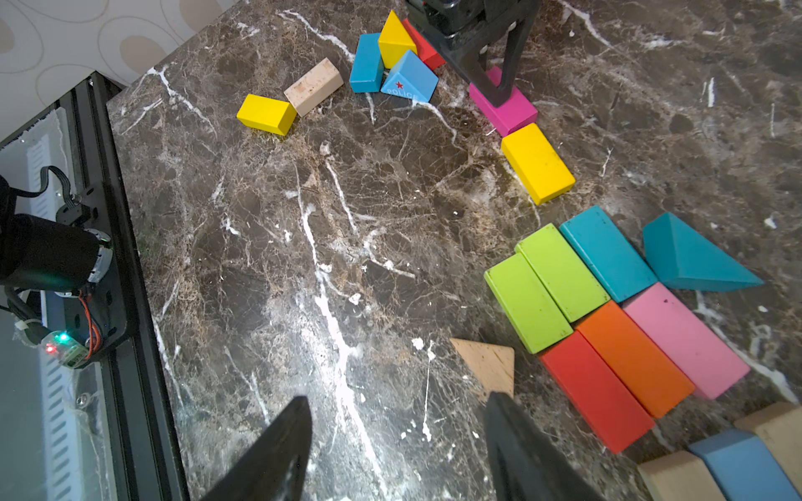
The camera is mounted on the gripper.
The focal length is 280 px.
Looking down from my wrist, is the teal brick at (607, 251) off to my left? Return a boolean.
False
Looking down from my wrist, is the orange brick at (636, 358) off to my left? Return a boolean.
False
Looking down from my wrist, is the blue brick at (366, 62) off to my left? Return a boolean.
True
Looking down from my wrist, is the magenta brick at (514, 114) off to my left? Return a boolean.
False
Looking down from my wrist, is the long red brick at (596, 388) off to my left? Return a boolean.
False
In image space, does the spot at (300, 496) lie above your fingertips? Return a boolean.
False
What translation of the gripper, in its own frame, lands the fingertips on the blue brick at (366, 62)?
3.7 cm left, then 11.9 cm up, then 27.7 cm forward
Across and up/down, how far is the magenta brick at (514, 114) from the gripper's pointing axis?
9.5 cm right, then 7.7 cm up
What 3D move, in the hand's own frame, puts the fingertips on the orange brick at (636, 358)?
14.5 cm right, then 4.6 cm down, then 6.5 cm forward
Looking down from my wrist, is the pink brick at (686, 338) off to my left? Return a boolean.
False
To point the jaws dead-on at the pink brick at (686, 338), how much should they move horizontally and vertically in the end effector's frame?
17.3 cm right, then 3.4 cm down
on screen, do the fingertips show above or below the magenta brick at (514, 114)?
Below
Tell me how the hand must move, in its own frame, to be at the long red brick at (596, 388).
12.0 cm right, then 6.2 cm down, then 5.7 cm forward
